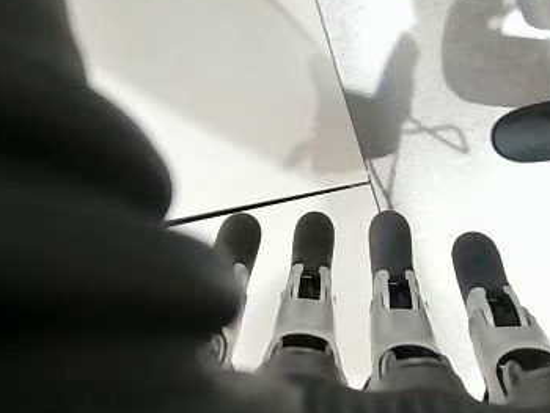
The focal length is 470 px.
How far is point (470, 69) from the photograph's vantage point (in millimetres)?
562

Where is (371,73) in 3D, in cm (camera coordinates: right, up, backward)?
(12.8, 17.5, -61.3)

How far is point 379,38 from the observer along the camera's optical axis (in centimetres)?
60.6

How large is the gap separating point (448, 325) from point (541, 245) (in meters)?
0.149

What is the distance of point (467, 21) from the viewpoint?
22.13 inches

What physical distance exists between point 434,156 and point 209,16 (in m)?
0.350

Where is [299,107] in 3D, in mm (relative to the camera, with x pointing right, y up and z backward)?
(23, 91, -433)

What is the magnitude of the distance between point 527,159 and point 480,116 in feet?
0.252

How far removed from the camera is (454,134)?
0.570 metres

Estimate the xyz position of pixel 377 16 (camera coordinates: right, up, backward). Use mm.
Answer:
(134, 245, -605)

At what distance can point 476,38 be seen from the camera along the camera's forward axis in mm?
558

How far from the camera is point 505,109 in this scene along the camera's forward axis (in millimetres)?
547

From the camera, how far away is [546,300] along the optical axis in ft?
1.751

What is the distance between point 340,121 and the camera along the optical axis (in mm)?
522

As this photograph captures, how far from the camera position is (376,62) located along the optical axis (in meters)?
0.609
